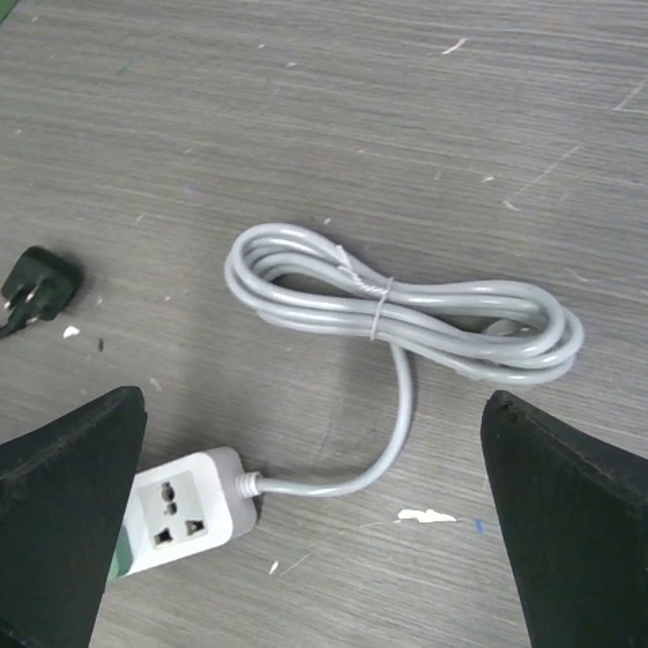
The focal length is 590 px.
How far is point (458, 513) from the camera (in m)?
0.302
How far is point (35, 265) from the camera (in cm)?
32.3
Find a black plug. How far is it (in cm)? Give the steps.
Pixel: (46, 280)
Edges: (13, 270), (69, 303)
Size in pixels = sqrt((69 - 13)^2 + (303 - 270)^2) = 65 px
Actual size: about 3.5 cm
Distance from the camera = focal length * actual size / size in pixels = 590 * 3.5 / 65 = 31.8 cm
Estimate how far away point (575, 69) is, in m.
0.289
